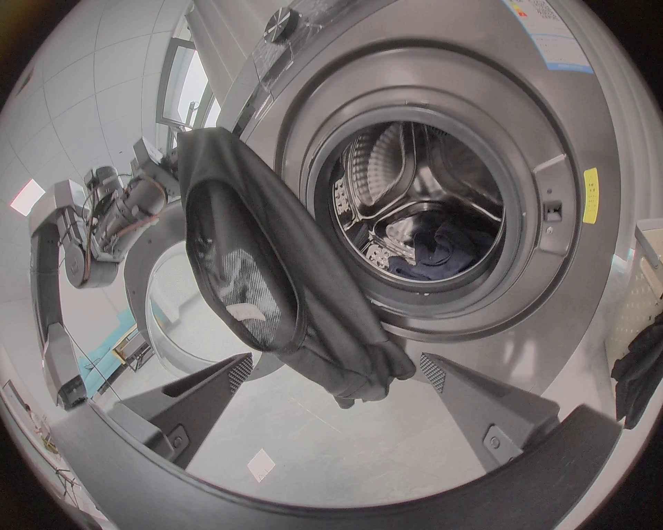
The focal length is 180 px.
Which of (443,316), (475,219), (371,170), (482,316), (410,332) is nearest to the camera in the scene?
(482,316)

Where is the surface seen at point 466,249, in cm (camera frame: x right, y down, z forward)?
(29.1, -3.2, 33.1)

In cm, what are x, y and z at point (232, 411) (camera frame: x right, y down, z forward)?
(-42.8, 63.5, 57.2)

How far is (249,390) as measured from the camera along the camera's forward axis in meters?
0.66

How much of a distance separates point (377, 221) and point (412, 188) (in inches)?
6.55

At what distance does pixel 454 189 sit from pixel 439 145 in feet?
0.38

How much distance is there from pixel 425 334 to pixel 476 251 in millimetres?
211

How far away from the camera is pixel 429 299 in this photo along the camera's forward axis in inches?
11.64

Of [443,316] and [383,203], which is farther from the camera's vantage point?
[383,203]

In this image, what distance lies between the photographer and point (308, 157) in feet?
0.81

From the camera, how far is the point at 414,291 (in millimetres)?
344

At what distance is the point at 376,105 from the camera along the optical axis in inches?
6.02

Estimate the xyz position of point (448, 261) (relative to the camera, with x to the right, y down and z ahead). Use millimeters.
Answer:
(262, -9, 361)

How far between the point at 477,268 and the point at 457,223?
0.22 metres

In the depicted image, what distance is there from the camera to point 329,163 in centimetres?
24.9

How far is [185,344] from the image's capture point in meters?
0.31

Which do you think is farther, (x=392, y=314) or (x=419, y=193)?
(x=419, y=193)

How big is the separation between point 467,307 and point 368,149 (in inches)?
18.71

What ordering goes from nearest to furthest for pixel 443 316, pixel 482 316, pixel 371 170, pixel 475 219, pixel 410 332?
pixel 482 316 → pixel 443 316 → pixel 410 332 → pixel 475 219 → pixel 371 170

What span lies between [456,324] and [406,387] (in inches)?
12.63

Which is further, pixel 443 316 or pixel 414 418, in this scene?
pixel 414 418

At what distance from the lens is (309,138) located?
228mm

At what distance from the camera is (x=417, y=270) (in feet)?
1.23
